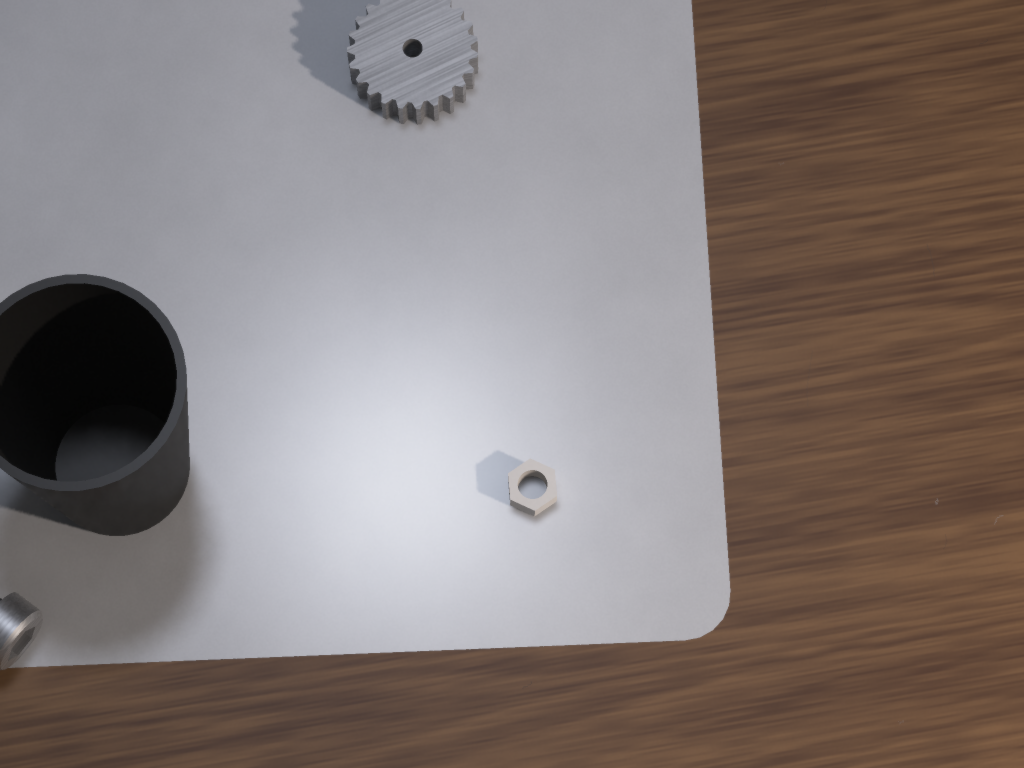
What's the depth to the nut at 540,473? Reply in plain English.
I'd say 93.0 centimetres.
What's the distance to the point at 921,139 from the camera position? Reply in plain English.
Somewhere near 97.3 centimetres.
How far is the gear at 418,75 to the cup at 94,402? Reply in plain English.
About 16.2 centimetres apart.
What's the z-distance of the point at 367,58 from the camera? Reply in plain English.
It's 96.4 centimetres away.
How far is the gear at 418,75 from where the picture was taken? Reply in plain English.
It's 96.2 centimetres away.
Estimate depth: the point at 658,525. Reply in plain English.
I'd say 93.2 centimetres.
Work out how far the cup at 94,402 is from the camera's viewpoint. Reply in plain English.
The cup at 94,402 sits about 93.3 centimetres away.
